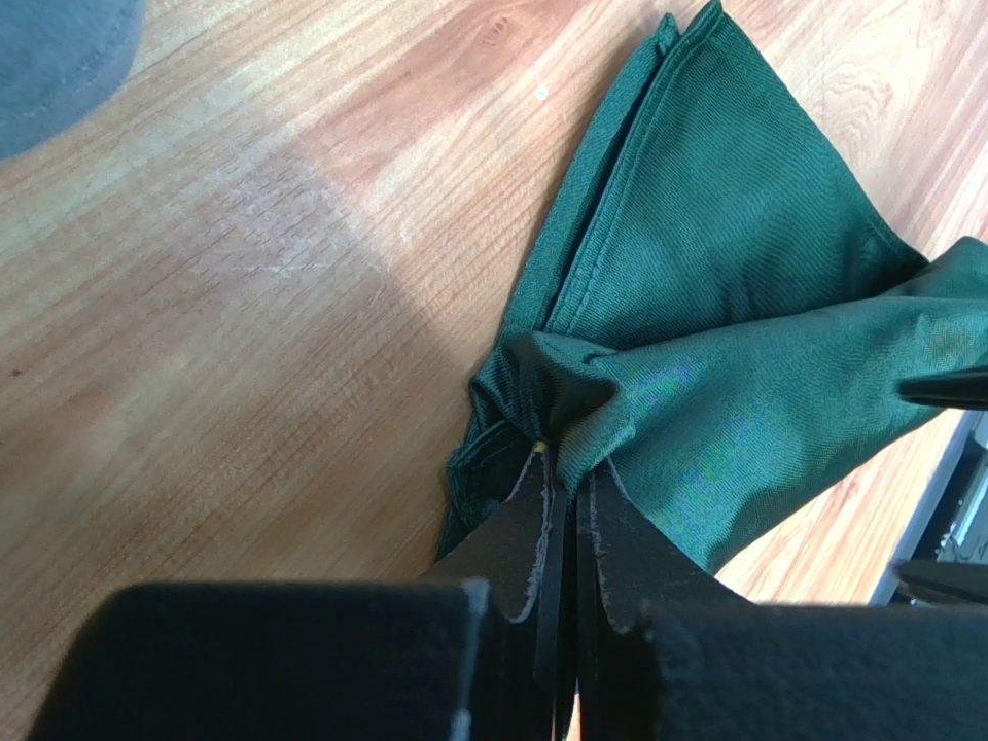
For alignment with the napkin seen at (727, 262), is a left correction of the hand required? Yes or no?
no
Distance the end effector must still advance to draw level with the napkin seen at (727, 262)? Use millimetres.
around 68 mm
